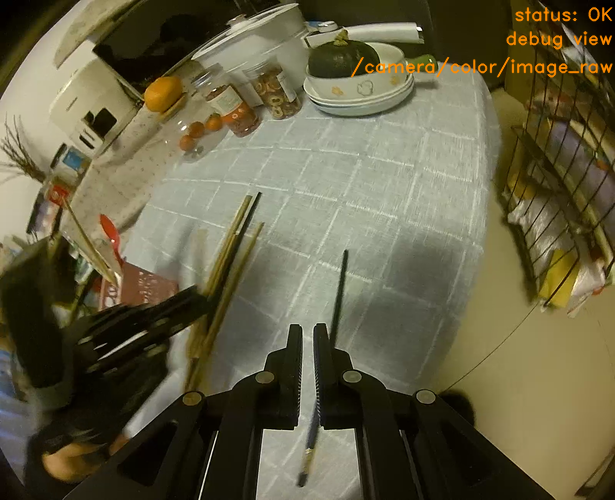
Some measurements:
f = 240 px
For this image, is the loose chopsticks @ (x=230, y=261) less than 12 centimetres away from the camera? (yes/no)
No
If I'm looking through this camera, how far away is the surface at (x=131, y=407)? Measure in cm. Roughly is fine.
8
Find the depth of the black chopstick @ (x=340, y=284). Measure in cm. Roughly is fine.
22
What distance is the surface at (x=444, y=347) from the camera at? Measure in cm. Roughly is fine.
17
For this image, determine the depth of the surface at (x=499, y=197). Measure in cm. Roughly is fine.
39
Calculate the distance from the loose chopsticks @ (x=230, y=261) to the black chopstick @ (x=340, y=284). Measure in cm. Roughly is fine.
14
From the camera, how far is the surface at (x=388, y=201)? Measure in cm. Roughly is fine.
23
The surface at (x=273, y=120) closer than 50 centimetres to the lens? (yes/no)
Yes
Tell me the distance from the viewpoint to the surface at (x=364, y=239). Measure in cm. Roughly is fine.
23
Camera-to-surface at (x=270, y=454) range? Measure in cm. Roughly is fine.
19
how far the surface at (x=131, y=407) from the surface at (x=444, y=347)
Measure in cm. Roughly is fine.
23
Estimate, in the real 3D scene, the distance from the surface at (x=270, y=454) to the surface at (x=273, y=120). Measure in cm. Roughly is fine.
49
